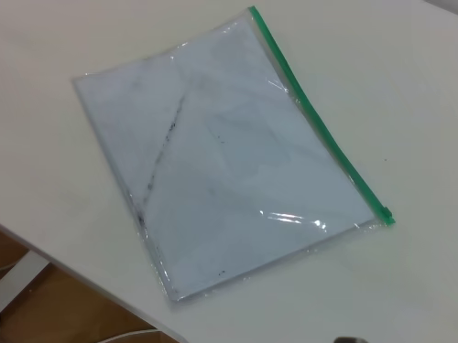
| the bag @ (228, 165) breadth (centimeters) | 23.4 |
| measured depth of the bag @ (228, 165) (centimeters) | 58.9 |
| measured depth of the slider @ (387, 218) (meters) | 0.563 |
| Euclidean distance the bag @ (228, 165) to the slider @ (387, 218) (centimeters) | 17.3 |
